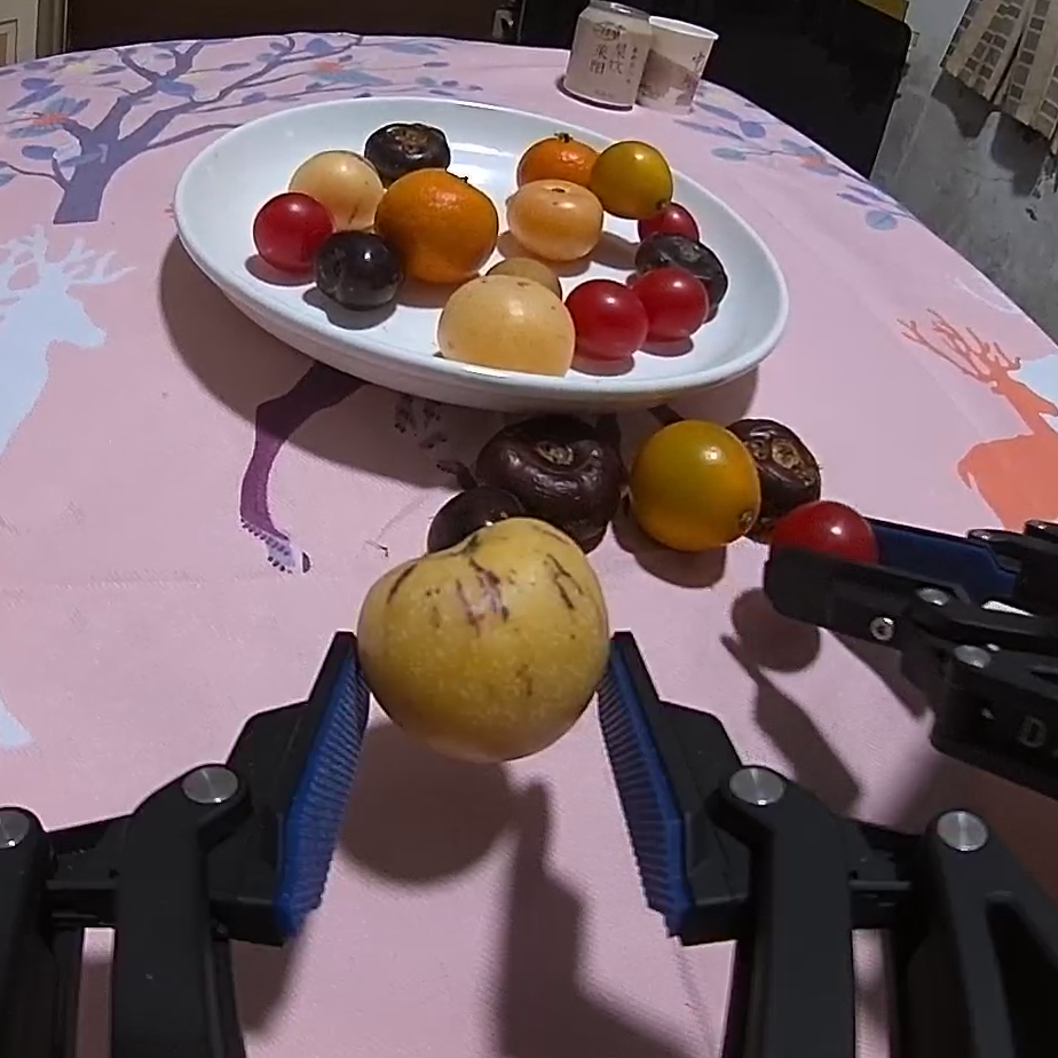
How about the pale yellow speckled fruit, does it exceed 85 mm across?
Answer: no
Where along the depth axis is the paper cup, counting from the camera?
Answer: 528 mm.
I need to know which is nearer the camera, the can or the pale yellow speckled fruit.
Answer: The pale yellow speckled fruit is nearer.
